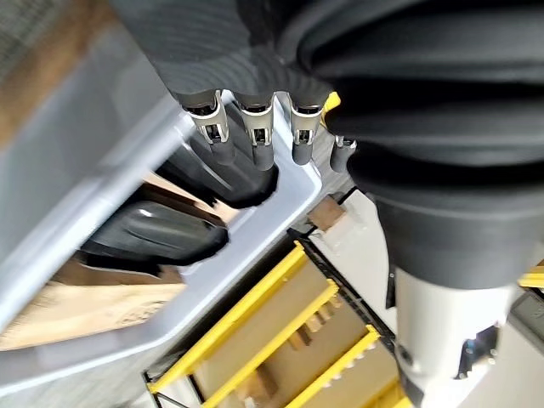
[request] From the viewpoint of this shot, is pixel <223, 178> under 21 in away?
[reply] yes
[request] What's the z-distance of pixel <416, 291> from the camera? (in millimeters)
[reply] 69 mm
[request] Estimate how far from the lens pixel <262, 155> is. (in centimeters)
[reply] 16.7 cm
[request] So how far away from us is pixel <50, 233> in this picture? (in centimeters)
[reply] 27.6 cm
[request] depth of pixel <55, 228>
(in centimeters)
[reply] 27.5 cm
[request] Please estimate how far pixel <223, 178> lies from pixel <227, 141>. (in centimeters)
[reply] 26.9 cm
